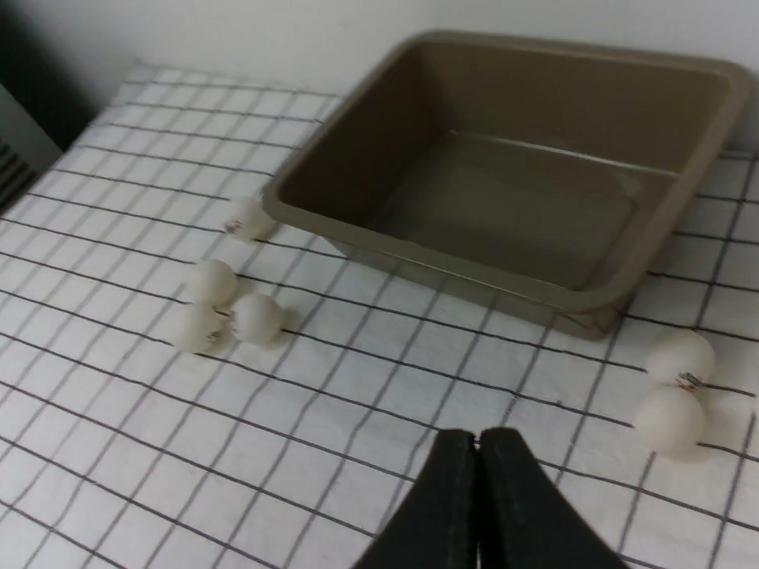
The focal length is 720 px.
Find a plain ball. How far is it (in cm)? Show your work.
Position in the image: (669, 423)
Edges: (651, 449), (688, 392)
Span in the image = √((688 - 651)² + (449 - 392)²) = 68 px
Actual span ≈ 3.9 cm
Distance from the camera = focal length · actual span / span in the image = 720 · 3.9 / 68 = 41.3 cm
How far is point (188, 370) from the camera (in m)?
0.57
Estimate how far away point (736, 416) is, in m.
0.43
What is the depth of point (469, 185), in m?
0.61
